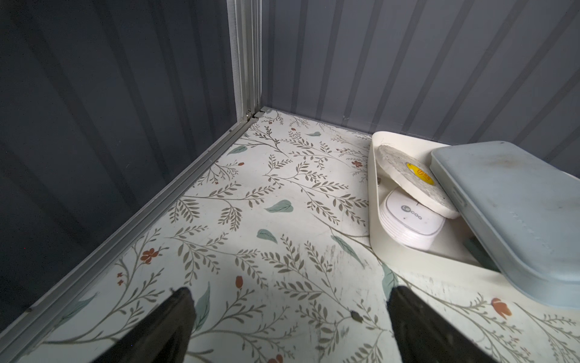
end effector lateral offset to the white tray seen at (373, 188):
Right: 9 cm
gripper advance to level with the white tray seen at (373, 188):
13 cm
